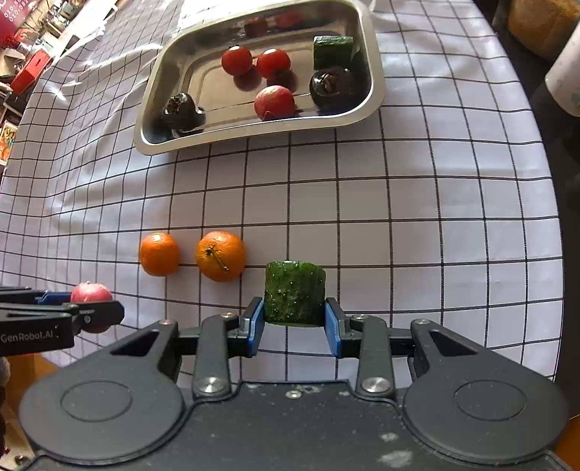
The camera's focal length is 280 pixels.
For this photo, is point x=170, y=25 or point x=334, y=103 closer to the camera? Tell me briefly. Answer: Point x=334, y=103 is in front.
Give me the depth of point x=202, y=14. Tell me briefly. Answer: It's 30.1 cm away.
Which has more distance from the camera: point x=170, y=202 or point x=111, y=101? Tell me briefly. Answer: Point x=111, y=101 lies farther out.
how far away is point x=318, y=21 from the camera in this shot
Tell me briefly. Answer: It's 24.8 cm away.
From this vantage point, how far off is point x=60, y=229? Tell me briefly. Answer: About 32.9 cm.
